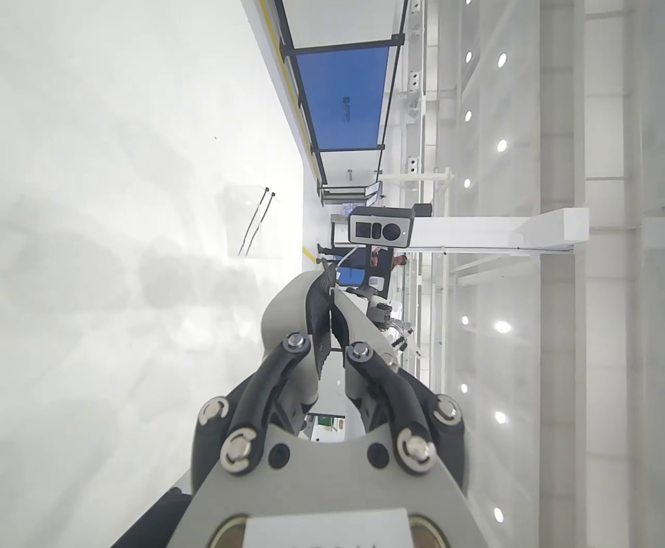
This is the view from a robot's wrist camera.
[INFO] depth separation the spot at x=277, y=21 to the spot at x=575, y=59: 0.69m.
[INFO] depth of the spot at x=489, y=364: 3.65m.
[INFO] sensor-to-spot at x=427, y=180 distance: 4.30m.
[INFO] distance from camera to the spot at x=547, y=134: 2.86m.
[INFO] depth reading for the spot at x=172, y=39: 0.20m.
[INFO] depth reading for the spot at x=439, y=290: 4.63m.
[INFO] real distance the spot at x=427, y=180 to the spot at x=439, y=290: 2.09m.
